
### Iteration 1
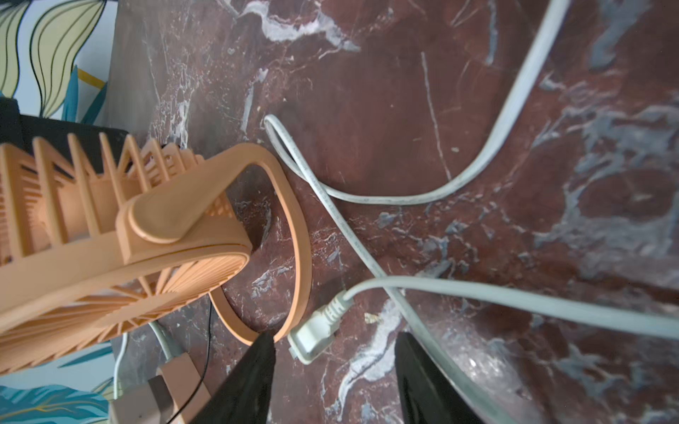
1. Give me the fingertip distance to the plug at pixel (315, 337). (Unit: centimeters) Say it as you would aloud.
four centimetres

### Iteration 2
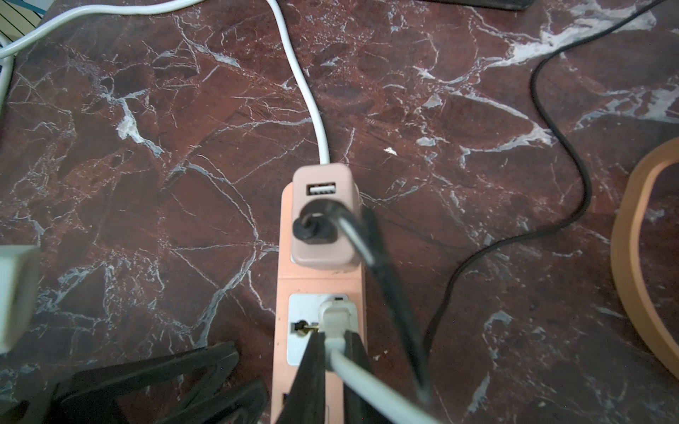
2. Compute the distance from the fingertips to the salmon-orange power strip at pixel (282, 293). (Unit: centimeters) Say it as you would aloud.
five centimetres
